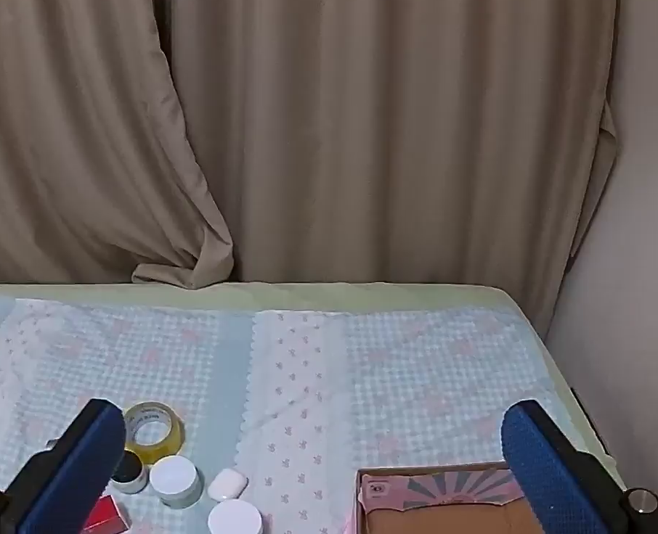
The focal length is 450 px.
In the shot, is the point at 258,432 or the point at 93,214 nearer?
the point at 258,432

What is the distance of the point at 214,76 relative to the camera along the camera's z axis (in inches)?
31.77

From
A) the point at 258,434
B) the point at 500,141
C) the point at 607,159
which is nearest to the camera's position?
the point at 258,434

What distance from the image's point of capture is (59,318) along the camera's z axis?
834mm

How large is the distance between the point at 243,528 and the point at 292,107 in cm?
73.7

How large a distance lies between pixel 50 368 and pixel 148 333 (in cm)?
21.7

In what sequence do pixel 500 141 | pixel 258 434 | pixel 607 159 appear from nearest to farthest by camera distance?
1. pixel 258 434
2. pixel 607 159
3. pixel 500 141

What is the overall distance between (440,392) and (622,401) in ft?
1.404

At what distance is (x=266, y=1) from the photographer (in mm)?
715

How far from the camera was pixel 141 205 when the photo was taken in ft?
2.970

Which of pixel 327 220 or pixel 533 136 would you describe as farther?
pixel 327 220

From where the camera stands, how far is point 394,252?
104.4cm

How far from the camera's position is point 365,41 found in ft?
2.504

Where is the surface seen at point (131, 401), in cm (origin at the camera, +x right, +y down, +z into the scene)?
(-33.8, 23.0, 68.8)

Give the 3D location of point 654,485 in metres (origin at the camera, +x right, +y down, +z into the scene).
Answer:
(0.632, 0.410, 0.608)

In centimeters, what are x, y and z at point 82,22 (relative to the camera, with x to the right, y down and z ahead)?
(-47.4, -48.3, 67.8)

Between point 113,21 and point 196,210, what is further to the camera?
point 196,210

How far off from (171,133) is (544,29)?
2.470 feet

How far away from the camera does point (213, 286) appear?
96.1 centimetres

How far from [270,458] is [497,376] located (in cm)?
42.3

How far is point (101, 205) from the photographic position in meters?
0.892

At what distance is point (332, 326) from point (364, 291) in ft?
0.465

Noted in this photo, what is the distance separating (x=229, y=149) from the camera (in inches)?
35.23
